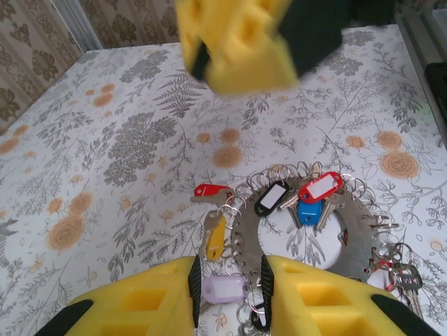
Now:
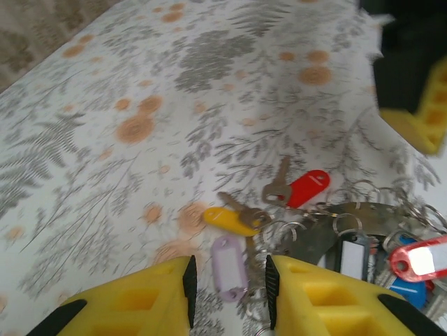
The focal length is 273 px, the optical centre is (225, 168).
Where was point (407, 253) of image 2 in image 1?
out of view
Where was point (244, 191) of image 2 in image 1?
hidden
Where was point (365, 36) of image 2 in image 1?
[270, 110]
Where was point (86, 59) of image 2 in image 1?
[20, 155]
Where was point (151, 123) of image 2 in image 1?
[81, 224]
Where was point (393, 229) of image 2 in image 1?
hidden
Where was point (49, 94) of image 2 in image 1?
out of view
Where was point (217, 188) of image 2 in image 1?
hidden
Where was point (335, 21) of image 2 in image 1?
[246, 96]
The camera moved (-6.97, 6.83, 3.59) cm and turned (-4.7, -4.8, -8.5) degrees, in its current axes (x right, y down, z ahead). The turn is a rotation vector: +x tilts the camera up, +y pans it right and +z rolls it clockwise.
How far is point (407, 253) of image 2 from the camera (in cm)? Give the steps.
Match in image 1: out of view, so can't triangulate
Depth ≈ 17.2 cm
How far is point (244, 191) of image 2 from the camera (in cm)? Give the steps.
Match in image 1: hidden, so can't triangulate
Depth ≈ 23.9 cm
